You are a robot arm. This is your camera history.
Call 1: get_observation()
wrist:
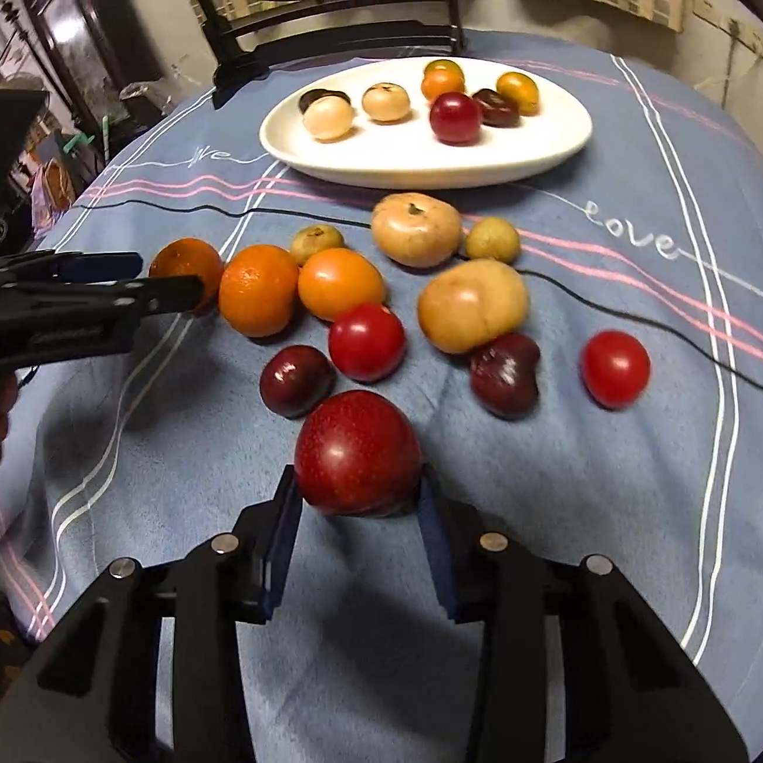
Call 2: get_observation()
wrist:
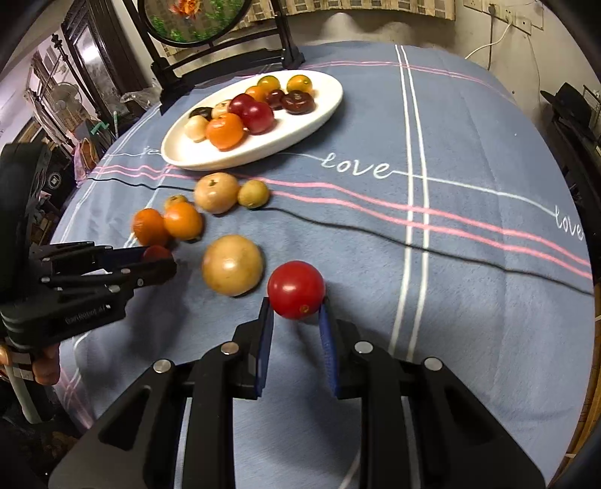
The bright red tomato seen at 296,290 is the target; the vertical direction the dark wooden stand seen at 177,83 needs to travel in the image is down.
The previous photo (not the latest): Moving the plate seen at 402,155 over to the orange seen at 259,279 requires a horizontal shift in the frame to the left.
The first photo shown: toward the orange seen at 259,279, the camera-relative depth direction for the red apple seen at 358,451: farther
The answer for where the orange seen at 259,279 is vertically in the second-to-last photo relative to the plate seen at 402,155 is down.
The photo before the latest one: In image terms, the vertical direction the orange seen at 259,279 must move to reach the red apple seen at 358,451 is down.
